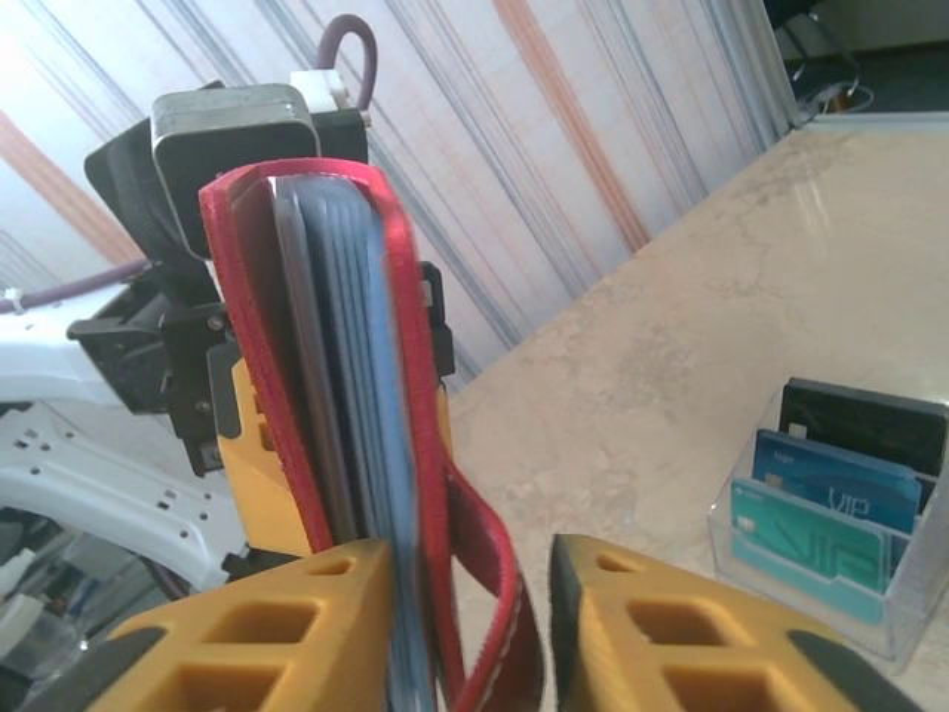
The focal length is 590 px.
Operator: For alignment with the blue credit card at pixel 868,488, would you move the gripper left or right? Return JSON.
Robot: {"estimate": "right"}
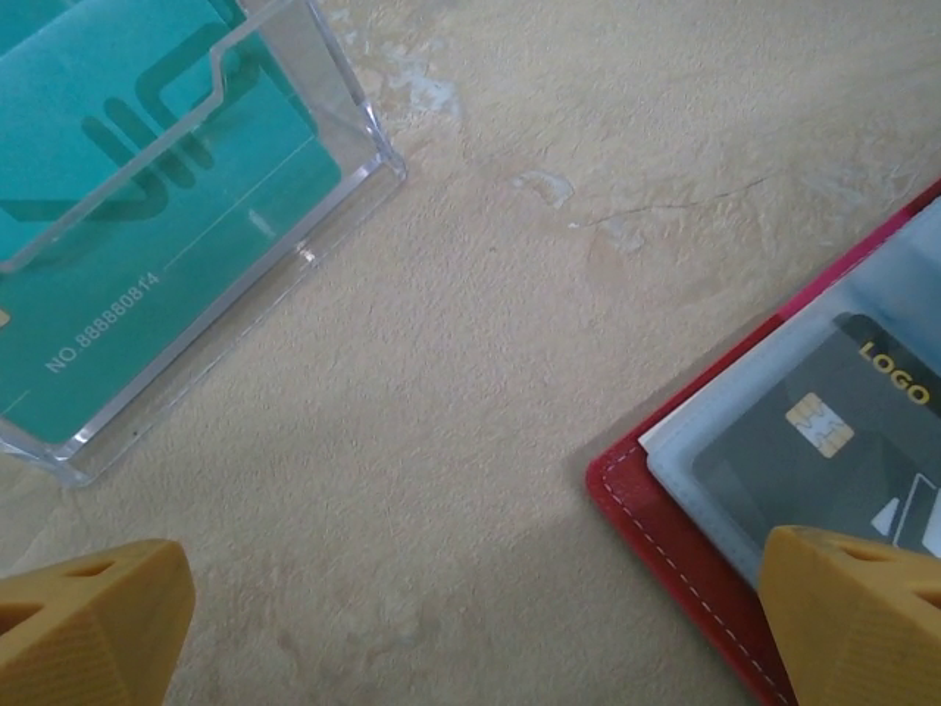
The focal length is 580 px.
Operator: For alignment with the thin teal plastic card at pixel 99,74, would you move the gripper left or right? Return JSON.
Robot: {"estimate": "left"}
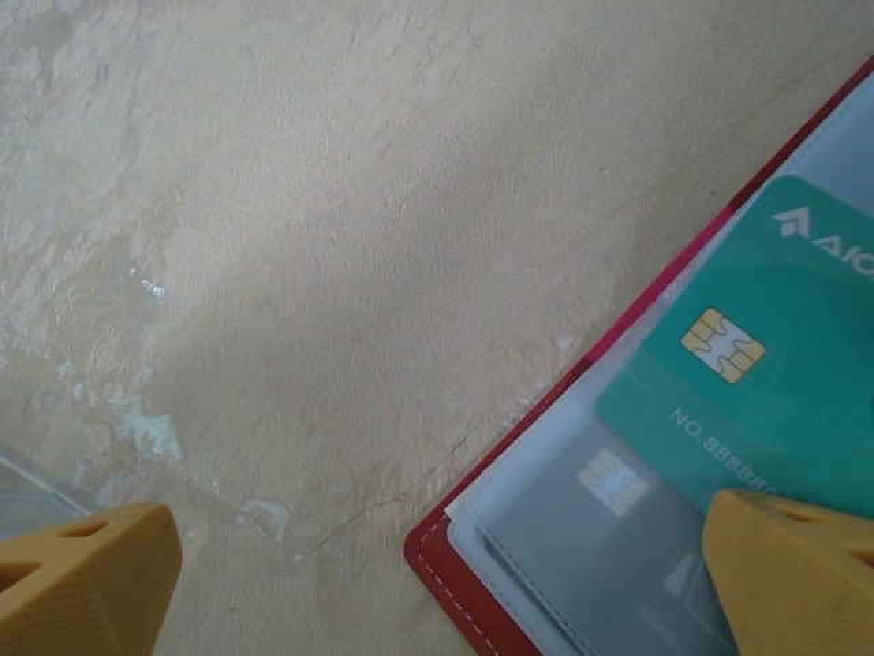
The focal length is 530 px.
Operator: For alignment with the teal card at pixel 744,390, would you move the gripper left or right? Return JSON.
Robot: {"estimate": "right"}
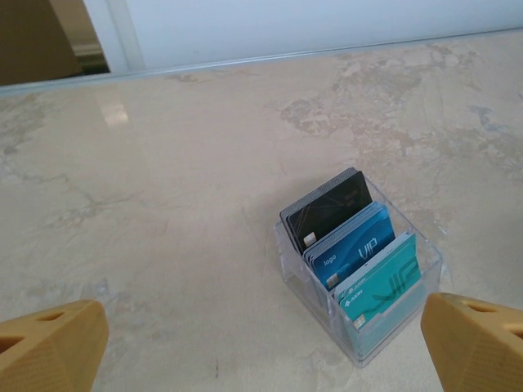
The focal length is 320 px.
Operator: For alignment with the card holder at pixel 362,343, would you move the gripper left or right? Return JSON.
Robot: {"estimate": "right"}
